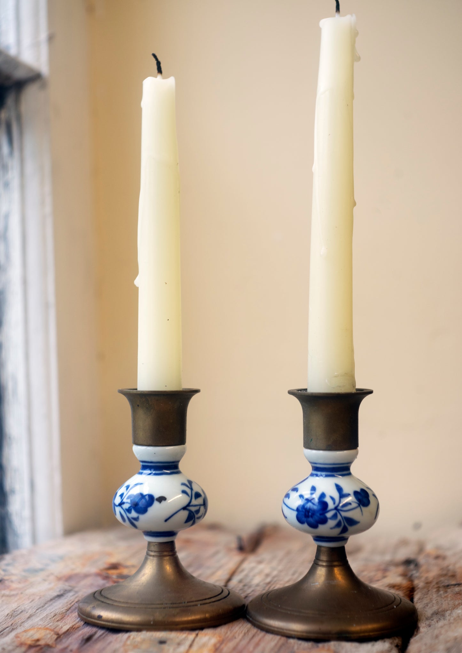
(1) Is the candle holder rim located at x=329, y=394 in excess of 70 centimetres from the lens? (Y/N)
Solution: N.
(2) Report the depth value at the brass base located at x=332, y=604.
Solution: About 44.6 centimetres.
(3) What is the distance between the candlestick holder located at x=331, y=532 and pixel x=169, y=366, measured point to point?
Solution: About 11.7 centimetres.
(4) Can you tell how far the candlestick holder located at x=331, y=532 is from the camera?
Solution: About 44.3 centimetres.
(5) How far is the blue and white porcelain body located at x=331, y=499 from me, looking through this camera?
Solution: About 44.5 centimetres.
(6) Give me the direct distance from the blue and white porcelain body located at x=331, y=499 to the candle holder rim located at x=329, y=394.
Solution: About 5.0 centimetres.
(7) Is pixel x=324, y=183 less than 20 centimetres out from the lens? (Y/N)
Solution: N.
